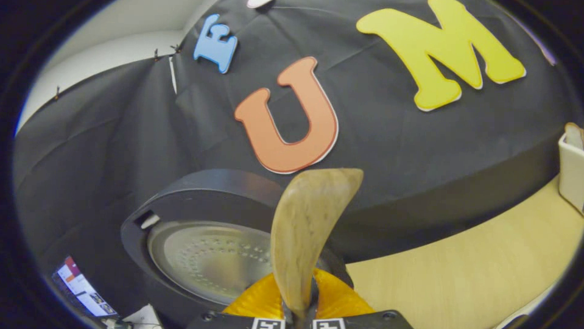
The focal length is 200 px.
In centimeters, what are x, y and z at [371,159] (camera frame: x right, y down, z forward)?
(19.2, -1.9, 46.0)

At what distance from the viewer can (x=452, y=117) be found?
33.1 cm

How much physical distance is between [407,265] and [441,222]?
172 mm

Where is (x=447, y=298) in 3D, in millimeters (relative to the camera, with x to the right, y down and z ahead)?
(277, 251, 187)

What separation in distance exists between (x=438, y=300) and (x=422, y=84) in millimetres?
503

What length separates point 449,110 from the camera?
332 millimetres

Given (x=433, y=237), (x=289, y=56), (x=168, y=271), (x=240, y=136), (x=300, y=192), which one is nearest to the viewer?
(x=300, y=192)

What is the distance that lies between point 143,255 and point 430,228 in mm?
603

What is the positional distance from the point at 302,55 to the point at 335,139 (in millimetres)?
297

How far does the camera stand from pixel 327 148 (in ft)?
1.668

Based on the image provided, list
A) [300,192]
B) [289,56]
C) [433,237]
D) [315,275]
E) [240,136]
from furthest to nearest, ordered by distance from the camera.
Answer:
[240,136] → [289,56] → [433,237] → [315,275] → [300,192]

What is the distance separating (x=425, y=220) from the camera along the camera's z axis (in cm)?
42.3

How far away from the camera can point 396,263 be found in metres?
0.370

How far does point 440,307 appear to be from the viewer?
0.177 m

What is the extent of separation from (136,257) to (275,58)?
0.650 metres

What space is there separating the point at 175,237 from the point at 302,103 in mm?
477

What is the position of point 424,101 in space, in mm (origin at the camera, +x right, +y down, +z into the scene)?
(292, -175, 359)

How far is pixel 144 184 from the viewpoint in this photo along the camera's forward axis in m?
0.642

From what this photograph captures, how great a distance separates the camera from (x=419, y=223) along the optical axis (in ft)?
1.426

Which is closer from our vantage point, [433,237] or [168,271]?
[168,271]

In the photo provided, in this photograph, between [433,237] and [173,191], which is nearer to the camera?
[173,191]

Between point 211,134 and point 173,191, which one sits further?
point 211,134

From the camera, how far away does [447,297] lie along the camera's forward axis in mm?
189
